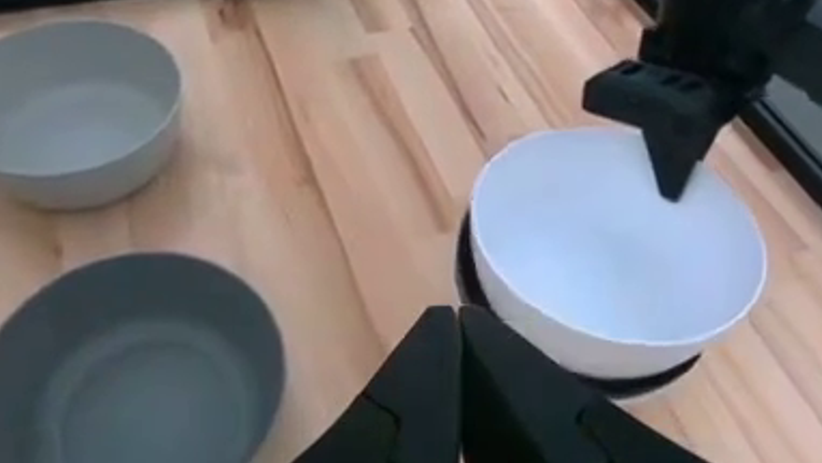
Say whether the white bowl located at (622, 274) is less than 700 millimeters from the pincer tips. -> yep
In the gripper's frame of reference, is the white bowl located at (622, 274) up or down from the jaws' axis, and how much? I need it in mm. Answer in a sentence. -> For the arm to point straight at the white bowl located at (622, 274), its up/down shift in the gripper's own frame is 140 millimeters down.
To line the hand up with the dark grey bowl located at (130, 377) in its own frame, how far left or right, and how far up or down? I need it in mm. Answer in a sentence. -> In the end effector's frame, pointing the fingers straight at the dark grey bowl located at (130, 377) calls for a shift of 174 millimeters left and 185 millimeters down.
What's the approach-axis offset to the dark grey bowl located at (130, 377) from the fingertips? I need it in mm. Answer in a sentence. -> The along-axis distance from the fingertips to the dark grey bowl located at (130, 377) works out to 263 millimeters.
